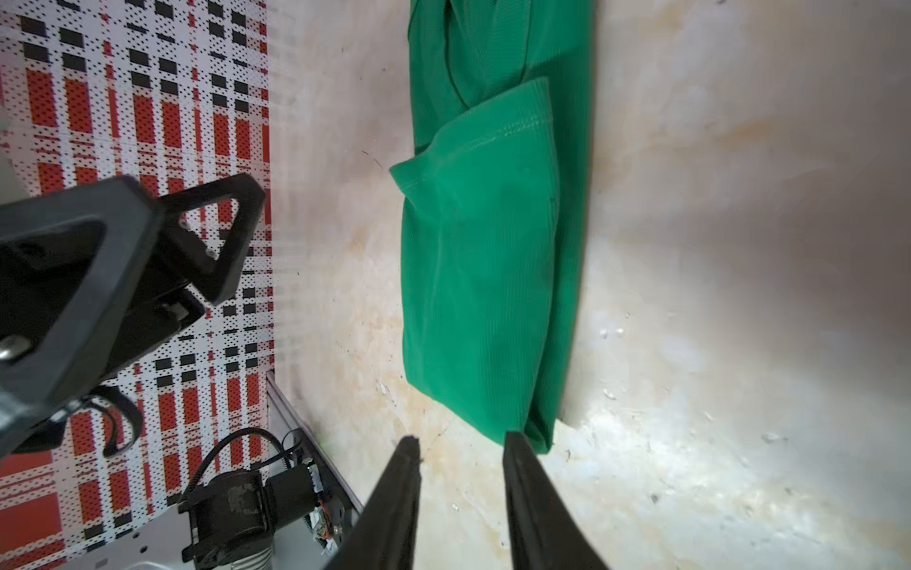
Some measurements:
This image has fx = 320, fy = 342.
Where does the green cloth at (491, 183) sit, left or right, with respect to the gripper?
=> Right.
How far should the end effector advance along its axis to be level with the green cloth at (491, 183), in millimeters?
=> 105 millimeters.
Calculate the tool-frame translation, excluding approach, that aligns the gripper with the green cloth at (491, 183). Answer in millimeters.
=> 18 millimeters right, then 55 millimeters up.
